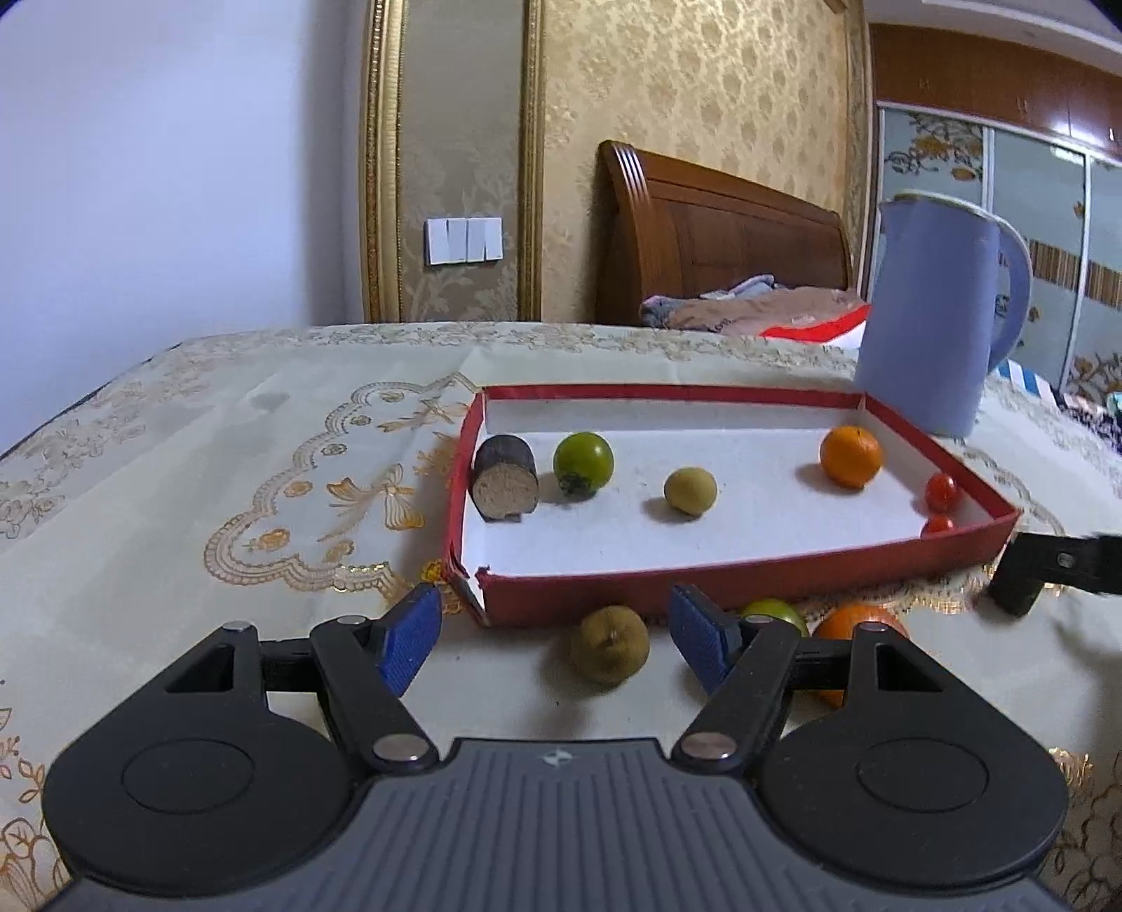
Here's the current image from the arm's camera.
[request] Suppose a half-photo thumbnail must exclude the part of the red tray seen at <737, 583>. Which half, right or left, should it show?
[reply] left
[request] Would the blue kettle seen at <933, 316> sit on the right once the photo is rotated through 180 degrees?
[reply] no
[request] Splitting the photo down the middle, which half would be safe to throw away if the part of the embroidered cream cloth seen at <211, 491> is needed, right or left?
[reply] right
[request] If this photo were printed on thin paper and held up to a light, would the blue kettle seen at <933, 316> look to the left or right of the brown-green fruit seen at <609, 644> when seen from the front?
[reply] right
